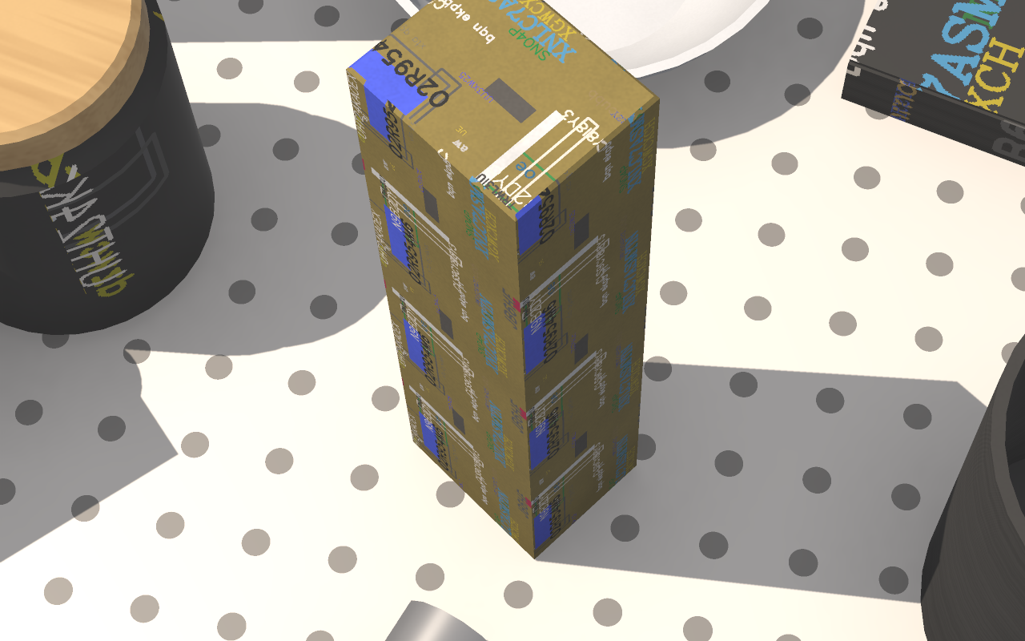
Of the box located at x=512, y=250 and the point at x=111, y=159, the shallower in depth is the box located at x=512, y=250.
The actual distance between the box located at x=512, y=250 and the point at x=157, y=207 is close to 17.3 cm.
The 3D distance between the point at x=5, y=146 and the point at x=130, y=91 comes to 3.4 cm.
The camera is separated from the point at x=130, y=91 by 50.2 cm.
